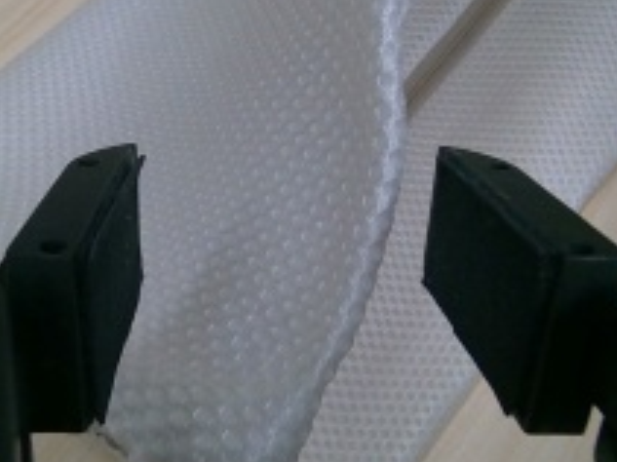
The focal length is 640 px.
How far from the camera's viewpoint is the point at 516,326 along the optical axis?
0.088 metres

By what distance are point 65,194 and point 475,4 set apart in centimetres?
24.0

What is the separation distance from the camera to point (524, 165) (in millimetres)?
258

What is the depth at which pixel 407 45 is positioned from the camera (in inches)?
10.37

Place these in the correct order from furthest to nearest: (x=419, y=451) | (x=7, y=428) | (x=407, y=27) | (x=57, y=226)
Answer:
(x=407, y=27), (x=419, y=451), (x=57, y=226), (x=7, y=428)

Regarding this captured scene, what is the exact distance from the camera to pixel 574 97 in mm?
270

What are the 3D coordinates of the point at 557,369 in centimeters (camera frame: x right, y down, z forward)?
(3.1, 1.8, 8.5)

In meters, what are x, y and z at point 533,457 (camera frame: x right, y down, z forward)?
(0.075, 0.076, 0.227)

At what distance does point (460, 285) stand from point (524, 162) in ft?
0.557

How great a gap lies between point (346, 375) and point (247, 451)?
123 mm

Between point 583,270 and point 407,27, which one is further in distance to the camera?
point 407,27

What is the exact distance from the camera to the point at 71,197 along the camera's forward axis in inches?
3.14

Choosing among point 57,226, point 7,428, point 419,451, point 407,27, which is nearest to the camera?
point 7,428

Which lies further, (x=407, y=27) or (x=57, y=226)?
(x=407, y=27)

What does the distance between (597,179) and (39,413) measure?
24.2 cm

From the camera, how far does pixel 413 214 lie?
0.244 metres

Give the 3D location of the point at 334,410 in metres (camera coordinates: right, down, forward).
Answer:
(0.008, 0.061, 0.220)

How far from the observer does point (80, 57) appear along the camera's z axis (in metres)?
0.228

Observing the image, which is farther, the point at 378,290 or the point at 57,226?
the point at 378,290

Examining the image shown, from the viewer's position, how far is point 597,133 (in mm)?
267

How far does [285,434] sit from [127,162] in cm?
5.0

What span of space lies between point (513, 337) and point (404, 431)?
14.3 centimetres

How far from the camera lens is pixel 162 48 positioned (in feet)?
0.725
